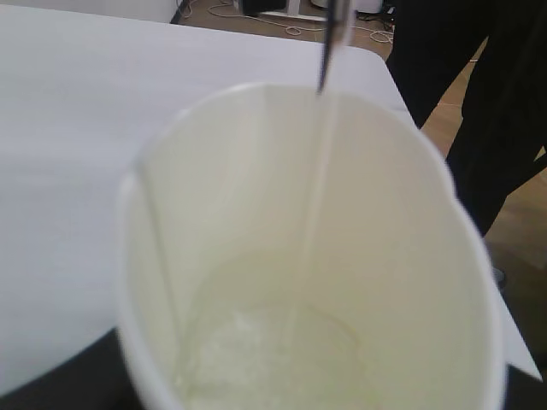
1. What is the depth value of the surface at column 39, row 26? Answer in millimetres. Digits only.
390
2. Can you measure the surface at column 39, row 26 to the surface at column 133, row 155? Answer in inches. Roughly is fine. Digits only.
9
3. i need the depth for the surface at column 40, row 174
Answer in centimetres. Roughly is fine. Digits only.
24
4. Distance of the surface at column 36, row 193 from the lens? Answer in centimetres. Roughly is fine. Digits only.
23
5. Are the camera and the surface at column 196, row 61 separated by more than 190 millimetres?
yes
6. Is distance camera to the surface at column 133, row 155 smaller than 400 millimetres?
yes
